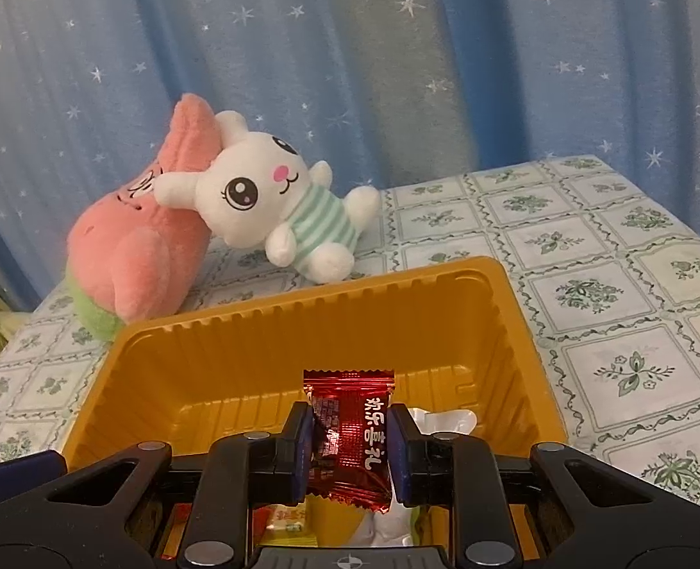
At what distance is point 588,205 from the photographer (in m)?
0.448

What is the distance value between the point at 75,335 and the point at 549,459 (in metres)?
0.541

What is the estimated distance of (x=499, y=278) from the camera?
0.886 ft

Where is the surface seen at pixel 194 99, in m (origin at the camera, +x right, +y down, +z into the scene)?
(-0.145, -0.175, 0.411)

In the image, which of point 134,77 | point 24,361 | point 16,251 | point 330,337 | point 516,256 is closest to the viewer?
point 330,337

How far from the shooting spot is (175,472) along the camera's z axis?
0.270 feet

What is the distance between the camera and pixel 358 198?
0.454m

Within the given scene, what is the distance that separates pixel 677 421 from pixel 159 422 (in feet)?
1.127

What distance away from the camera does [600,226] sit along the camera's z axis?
1.346ft

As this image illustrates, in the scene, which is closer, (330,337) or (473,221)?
(330,337)

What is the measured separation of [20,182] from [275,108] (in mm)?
713

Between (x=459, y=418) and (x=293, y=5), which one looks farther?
(x=293, y=5)

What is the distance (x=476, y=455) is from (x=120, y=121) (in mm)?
849

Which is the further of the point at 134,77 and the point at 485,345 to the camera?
the point at 134,77

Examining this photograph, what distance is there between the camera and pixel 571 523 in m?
0.060

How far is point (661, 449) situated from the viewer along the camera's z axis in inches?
8.56

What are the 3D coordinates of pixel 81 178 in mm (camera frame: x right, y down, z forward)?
(-533, -216, 833)

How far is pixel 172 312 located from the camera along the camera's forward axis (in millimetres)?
393

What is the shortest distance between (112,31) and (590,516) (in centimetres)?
87.0

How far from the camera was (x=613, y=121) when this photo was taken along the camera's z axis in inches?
22.00

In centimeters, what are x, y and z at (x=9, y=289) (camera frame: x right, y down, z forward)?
(-97.2, 0.6, 112.3)

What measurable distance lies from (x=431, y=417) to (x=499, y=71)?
20.49 inches

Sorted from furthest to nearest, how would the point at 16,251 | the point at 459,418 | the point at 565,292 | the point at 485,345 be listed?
the point at 16,251, the point at 565,292, the point at 485,345, the point at 459,418
